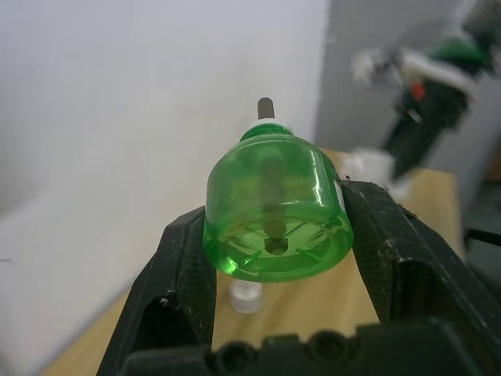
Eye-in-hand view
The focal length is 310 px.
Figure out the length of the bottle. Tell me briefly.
Around 2.1 inches long.

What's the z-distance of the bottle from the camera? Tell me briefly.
Maybe 3.1 inches.

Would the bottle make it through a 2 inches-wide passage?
Yes.

